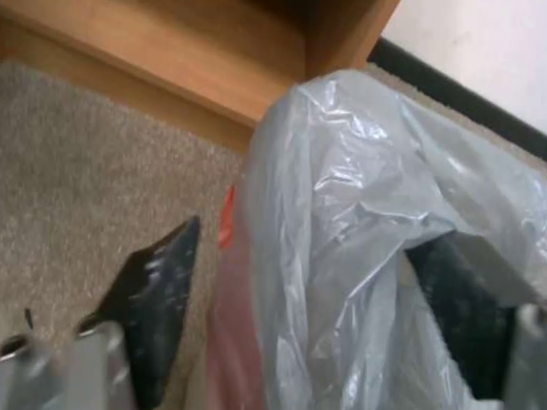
Q: From where this photo was taken, how far away is the spot at pixel [66, 117]?
A: 43.3cm
Q: please estimate depth for the spot at pixel [378, 8]
A: 37.0cm
Q: Determine whether the spot at pixel [28, 14] is located at a distance greater than 21cm from the camera. Answer yes or no.
A: yes
Q: Give me the range from the camera to the spot at pixel [3, 164].
A: 38.4cm
Q: So is the spot at pixel [127, 84] further from the camera than 30cm, would you say? Answer yes or no.
A: yes
Q: Estimate the distance from the camera to the spot at pixel [89, 31].
A: 42.1cm
Q: For this image, determine the depth of the spot at pixel [1, 279].
A: 34.1cm
Q: Can you measure the spot at pixel [1, 279] to the spot at pixel [3, 164]?
A: 10.5cm
